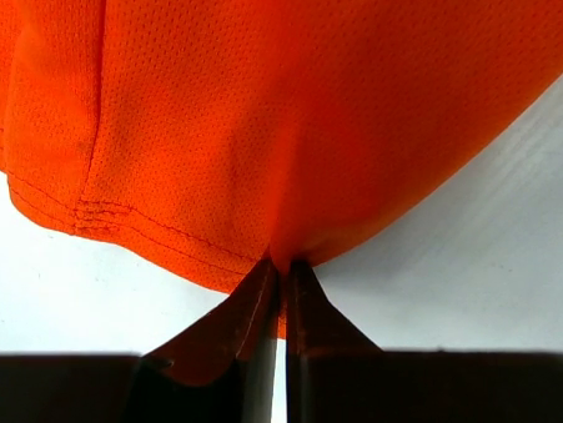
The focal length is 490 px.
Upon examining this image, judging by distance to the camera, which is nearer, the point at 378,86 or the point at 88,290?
the point at 378,86

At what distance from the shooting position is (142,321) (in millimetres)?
197

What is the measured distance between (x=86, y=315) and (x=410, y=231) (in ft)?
0.478

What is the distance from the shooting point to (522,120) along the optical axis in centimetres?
10.0

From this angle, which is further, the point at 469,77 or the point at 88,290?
the point at 88,290

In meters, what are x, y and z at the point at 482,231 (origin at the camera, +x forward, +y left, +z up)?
(0.120, -0.051, -0.005)

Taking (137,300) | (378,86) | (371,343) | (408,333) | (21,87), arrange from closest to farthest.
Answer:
(371,343) < (378,86) < (21,87) < (408,333) < (137,300)

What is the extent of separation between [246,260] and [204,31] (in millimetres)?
67

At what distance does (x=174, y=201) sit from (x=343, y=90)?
0.061 m

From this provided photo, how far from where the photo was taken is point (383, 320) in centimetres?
15.2

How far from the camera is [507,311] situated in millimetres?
134

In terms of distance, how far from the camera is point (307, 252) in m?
0.136

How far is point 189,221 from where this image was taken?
0.472 ft

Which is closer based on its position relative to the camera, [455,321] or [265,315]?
[265,315]

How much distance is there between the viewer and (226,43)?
0.109 metres

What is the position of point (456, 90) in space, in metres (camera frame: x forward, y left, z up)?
(0.098, -0.036, 0.025)

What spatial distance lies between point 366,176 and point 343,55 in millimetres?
29

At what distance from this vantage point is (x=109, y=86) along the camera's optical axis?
123mm

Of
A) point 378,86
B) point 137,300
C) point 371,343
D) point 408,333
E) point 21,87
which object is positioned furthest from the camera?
point 137,300

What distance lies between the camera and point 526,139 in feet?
0.335

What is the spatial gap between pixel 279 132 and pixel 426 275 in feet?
0.190

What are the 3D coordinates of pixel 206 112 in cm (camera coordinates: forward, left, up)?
(12.1, 1.8, 2.4)
